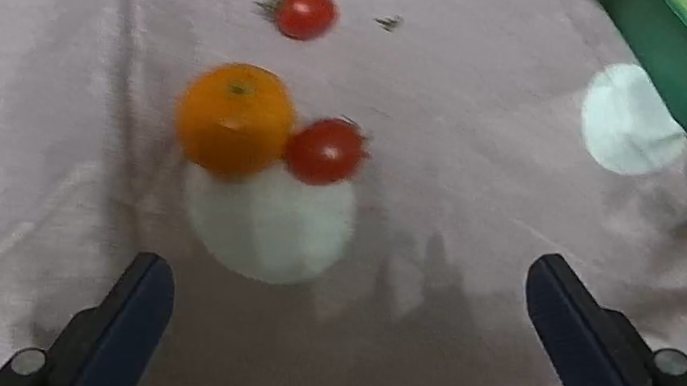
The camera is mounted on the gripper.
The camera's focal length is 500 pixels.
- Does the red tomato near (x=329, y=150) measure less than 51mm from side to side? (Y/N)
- Y
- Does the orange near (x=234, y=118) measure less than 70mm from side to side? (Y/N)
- Y
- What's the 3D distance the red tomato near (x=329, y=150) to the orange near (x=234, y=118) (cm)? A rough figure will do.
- 4cm
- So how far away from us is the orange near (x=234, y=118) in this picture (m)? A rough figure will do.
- 0.16m
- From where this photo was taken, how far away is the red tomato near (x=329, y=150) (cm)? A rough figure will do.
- 18cm
